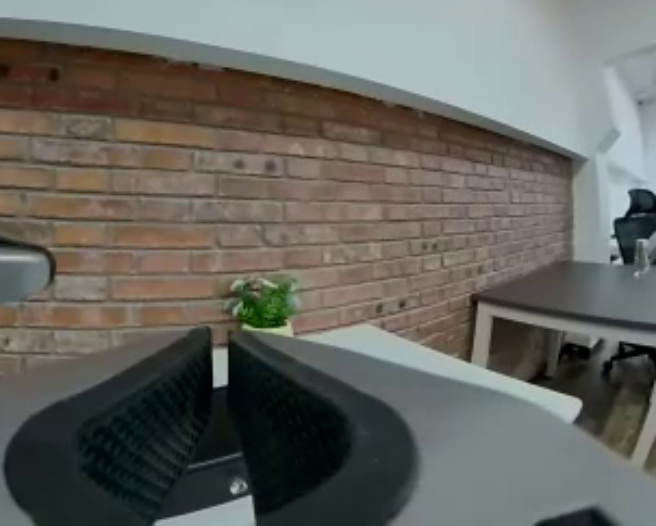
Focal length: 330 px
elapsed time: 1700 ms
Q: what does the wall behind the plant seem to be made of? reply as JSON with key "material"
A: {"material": "brick"}
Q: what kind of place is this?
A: It looks like an office with desks and a black office chair in the background.
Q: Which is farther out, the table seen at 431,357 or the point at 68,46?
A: The table seen at 431,357 is further away.
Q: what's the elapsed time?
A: 1700 ms
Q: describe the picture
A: A gripper with two black ridged fingers is in front of a small potted plant, with a wall behind it and a dark-topped desk off to the right.
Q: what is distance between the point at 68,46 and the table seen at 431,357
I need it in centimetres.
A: Around 112.7 centimeters.
